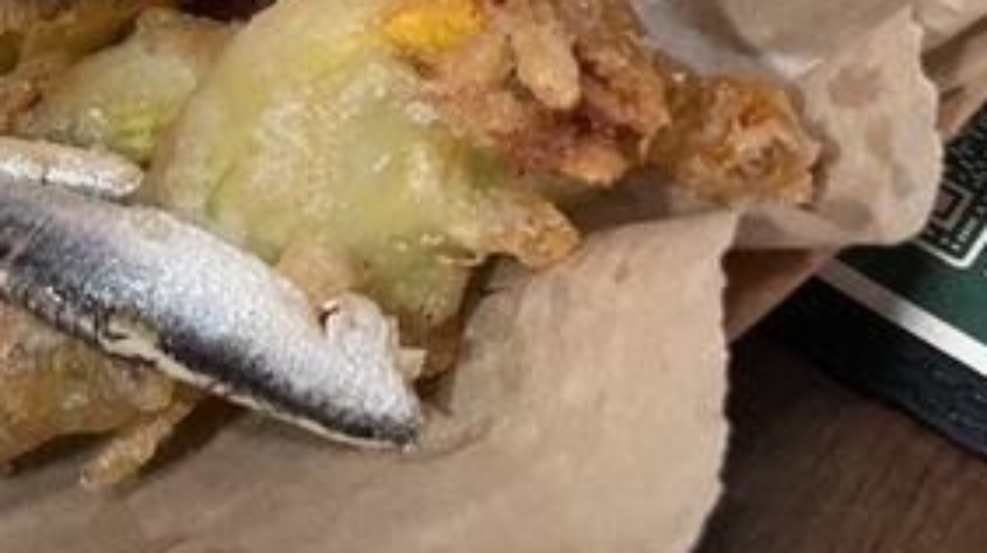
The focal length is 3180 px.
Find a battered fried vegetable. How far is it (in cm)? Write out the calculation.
Location: (453, 124)
Opposite edges: (159, 152), (789, 103)
Size in the image = √((789 - 159)² + (152 - 103)²) = 632 px
True size ≈ 9.0 cm
Distance = focal length · true size / size in the image = 3180 · 9.0 / 632 = 45.3 cm
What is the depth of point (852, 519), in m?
0.498
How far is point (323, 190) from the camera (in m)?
0.459
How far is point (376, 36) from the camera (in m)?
0.456
